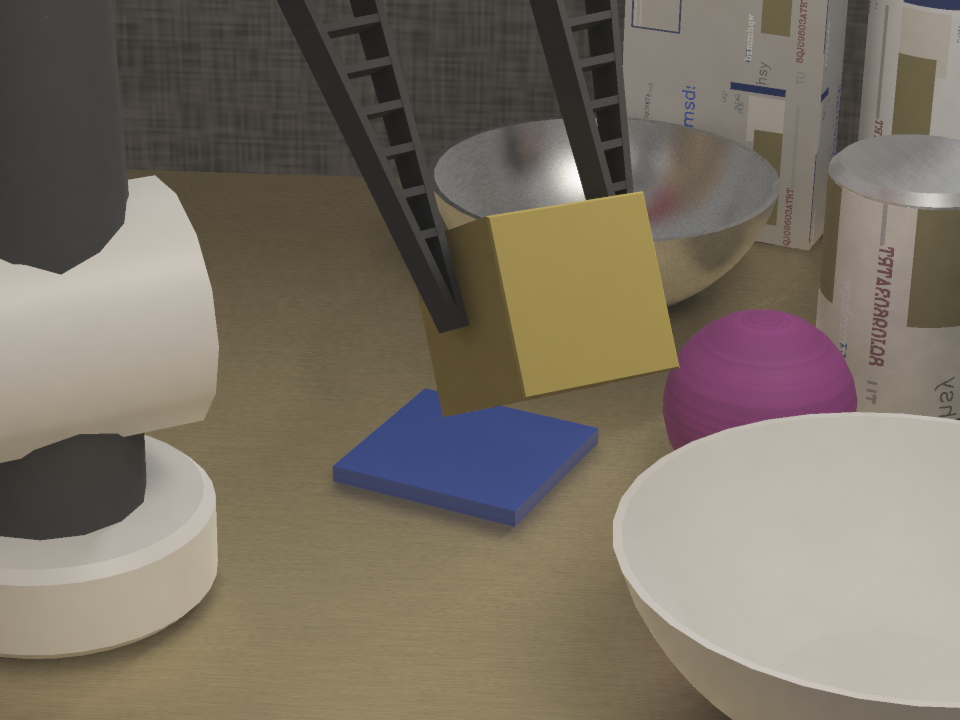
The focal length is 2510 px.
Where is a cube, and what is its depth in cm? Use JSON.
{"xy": [552, 304], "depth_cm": 50.3}
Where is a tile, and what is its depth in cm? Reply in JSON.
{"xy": [467, 458], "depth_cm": 97.9}
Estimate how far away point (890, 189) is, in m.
0.96
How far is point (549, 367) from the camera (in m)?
0.50
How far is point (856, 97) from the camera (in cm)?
154.7
